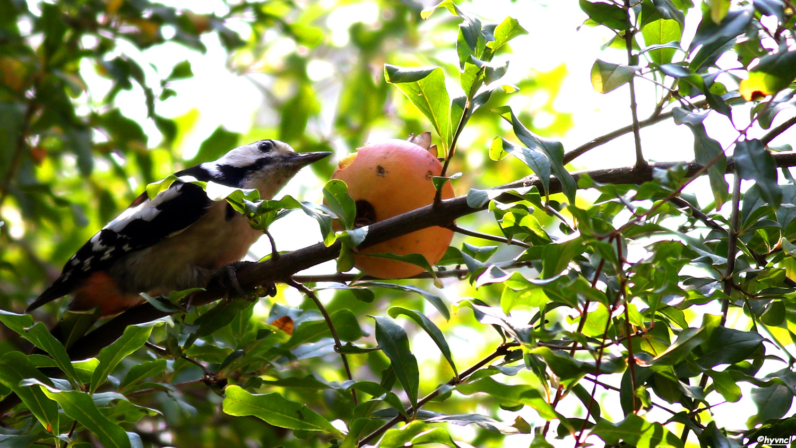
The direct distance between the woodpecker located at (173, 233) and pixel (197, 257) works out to 0.018 m.
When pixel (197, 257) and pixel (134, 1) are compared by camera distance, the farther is pixel (134, 1).
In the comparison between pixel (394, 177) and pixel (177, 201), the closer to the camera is pixel (394, 177).
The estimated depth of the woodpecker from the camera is 0.539 m.
